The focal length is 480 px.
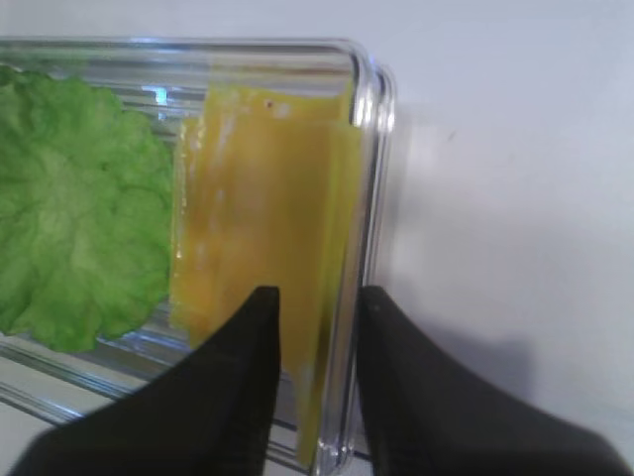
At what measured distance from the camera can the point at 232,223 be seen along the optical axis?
17.5 cm

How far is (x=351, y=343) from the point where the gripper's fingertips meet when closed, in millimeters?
41

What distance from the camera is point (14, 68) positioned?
0.204m

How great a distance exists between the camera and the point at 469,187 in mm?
180

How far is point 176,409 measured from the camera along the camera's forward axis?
0.209 ft

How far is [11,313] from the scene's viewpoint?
222 mm

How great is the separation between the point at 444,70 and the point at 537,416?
5.65 inches

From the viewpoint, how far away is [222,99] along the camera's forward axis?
0.179 meters

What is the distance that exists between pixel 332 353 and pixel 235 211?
62mm

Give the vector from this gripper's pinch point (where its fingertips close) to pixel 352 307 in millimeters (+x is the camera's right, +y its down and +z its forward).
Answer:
(11, 2, 30)

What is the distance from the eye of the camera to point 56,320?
8.55 inches

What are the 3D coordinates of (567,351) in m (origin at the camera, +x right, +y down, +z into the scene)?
(0.087, 0.045, 0.171)

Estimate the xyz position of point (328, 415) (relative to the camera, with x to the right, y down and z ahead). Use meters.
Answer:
(0.003, 0.060, 0.153)

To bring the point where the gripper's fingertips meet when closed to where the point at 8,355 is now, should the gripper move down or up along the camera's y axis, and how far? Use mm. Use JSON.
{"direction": "down", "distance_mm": 34}

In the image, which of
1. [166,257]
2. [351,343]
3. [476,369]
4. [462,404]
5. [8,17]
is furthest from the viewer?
[8,17]

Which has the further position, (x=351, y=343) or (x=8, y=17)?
(x=8, y=17)

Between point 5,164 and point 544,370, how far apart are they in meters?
0.233

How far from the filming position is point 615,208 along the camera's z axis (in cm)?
16.2

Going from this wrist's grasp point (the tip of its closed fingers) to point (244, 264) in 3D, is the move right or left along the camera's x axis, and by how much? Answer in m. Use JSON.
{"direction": "left", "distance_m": 0.027}

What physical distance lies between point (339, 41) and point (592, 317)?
13.7 centimetres

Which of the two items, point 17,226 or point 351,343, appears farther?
point 17,226

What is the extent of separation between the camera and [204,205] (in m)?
0.182

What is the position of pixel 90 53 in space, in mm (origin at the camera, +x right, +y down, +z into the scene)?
(-93, -69, 199)

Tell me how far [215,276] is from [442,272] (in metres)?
0.086

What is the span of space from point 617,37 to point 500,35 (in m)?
0.036

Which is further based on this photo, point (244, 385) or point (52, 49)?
point (52, 49)

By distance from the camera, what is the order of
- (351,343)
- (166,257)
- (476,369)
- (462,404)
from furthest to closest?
1. (166,257)
2. (476,369)
3. (351,343)
4. (462,404)
